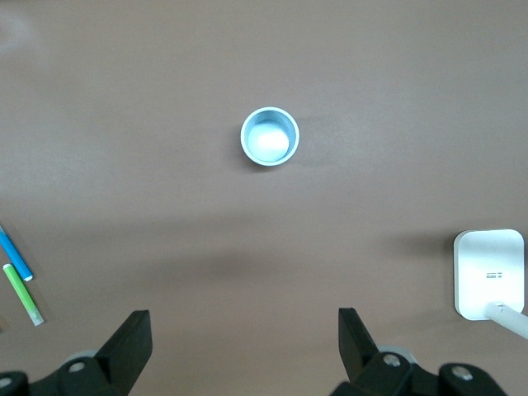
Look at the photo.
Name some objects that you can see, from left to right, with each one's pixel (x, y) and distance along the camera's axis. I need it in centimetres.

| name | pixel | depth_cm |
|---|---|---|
| green marker | [9, 270] | 60.4 |
| blue marker | [25, 273] | 60.5 |
| light blue cup | [270, 136] | 57.4 |
| white plastic device | [489, 278] | 57.9 |

